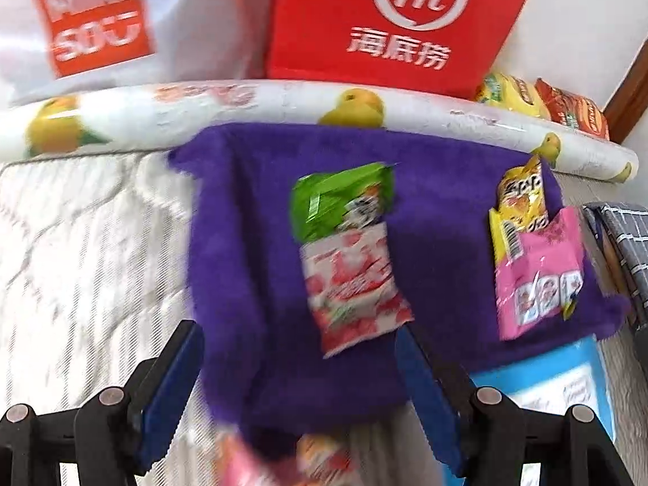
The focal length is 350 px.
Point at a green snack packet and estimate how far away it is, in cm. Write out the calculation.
Pixel: (348, 199)
Endpoints: (337, 172), (348, 229)
Size in pixels = √((348 - 337)² + (229 - 172)²) = 58 px
True size ≈ 3.7 cm
Depth = focal length × true size / size in pixels = 350 × 3.7 / 58 = 22.3 cm
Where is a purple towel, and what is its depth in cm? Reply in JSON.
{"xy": [266, 376], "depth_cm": 16.8}
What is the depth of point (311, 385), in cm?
17.2
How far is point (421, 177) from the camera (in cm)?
30.2
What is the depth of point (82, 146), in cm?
24.1
